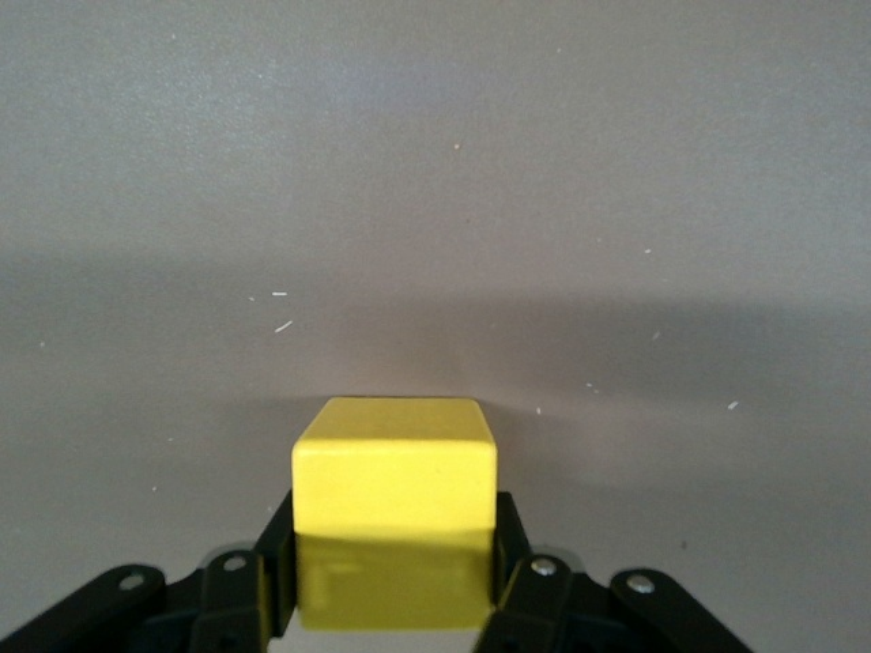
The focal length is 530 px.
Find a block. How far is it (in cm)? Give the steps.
Location: (395, 472)
Endpoints: (294, 513), (494, 513)
Apparent size = 494 − 294 = 200 px
True size ≈ 5.0 cm
Depth = focal length × true size ÷ apparent size = 530 × 5.0 ÷ 200 = 13.2 cm
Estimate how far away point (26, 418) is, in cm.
18.2
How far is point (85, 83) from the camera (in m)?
0.159
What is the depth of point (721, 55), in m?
0.150
